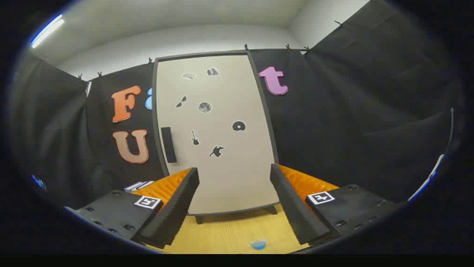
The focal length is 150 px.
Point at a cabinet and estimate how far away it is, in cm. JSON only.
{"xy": [215, 133], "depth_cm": 49.7}
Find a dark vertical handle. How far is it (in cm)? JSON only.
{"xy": [168, 144], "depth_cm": 45.3}
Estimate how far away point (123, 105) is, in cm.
93.2
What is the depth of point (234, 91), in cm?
54.5
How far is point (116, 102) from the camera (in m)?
0.93
